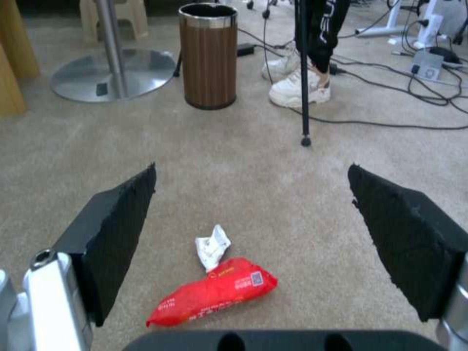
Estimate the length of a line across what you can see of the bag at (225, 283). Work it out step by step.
Real span ~ 21.2 cm
Edge pixels: (156, 307), (266, 270)
Apparent span = sqrt((266 - 156)**2 + (307 - 270)**2) = 116 px
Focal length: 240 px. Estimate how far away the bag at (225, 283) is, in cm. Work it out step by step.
Depth = focal length * real span / apparent span = 240 * 21.2 / 116 = 43.9 cm
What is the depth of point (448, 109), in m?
1.03
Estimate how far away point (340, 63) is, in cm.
139.3
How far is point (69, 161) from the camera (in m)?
0.72
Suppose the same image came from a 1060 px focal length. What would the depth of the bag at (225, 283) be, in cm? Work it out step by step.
Depth = focal length * real span / apparent span = 1060 * 21.2 / 116 = 193.7 cm
